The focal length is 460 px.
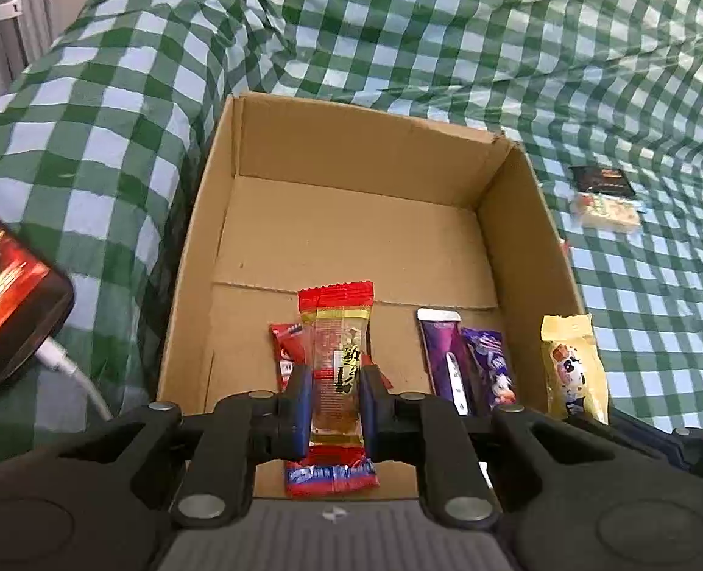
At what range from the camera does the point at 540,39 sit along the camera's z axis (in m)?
0.567

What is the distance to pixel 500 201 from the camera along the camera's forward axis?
43.0 cm

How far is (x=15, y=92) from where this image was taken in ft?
0.857

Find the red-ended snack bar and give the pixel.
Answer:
(339, 346)

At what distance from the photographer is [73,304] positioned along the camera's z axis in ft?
0.662

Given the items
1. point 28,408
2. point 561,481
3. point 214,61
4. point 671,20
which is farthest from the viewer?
point 671,20

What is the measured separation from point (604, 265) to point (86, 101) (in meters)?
0.589

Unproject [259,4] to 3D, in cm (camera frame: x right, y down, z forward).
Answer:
(-12.4, -38.5, 52.7)

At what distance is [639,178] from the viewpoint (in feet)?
2.137

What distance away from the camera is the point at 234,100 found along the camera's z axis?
359 mm

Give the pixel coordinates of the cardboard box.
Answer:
[204, 248]

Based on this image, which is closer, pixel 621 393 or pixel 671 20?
pixel 621 393

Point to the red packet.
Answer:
(285, 355)

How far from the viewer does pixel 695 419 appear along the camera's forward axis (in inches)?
16.24

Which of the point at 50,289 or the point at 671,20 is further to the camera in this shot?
the point at 671,20

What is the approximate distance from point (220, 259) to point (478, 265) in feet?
0.805

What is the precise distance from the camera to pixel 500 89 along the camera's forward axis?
24.36 inches

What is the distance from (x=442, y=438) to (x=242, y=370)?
271 millimetres

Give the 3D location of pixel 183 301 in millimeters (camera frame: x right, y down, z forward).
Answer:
(-99, 10, 254)

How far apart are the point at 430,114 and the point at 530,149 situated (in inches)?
6.31
